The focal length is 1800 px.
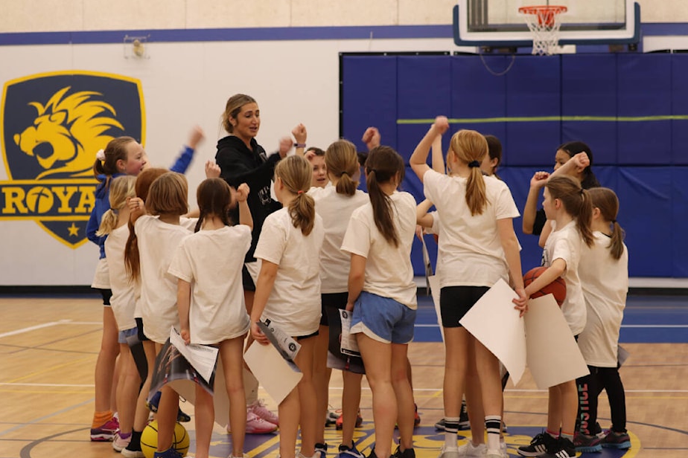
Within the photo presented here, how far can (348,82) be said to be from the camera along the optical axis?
2641cm

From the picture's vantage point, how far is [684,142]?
2539 centimetres

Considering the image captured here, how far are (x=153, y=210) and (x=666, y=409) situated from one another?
4.37 meters

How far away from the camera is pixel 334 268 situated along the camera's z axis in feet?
32.3

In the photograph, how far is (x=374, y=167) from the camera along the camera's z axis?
9.24 m

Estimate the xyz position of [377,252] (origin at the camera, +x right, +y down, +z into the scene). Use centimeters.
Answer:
(17, 12, 915)

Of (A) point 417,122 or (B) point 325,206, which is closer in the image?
(B) point 325,206

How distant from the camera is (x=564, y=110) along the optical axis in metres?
25.6

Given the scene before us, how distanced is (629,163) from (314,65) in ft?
16.2

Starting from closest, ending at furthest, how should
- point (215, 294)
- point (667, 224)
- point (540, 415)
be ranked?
1. point (215, 294)
2. point (540, 415)
3. point (667, 224)

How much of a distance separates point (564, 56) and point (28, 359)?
11.3 meters

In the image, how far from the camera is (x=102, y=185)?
11.1 metres

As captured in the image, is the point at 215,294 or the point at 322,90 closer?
the point at 215,294

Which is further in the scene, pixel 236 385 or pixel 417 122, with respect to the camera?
pixel 417 122

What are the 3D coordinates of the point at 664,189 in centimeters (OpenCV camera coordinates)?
(454, -55, 2551)

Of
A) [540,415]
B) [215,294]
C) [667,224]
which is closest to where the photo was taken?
[215,294]

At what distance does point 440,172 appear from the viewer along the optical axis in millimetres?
10173

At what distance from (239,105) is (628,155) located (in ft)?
52.2

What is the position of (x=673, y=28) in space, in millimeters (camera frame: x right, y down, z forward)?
(4790, -2917, 26186)

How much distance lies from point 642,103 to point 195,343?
17.3 m

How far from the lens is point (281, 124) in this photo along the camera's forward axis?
27.0 m

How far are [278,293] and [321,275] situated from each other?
0.85 meters

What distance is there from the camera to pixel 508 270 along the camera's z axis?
9415 mm
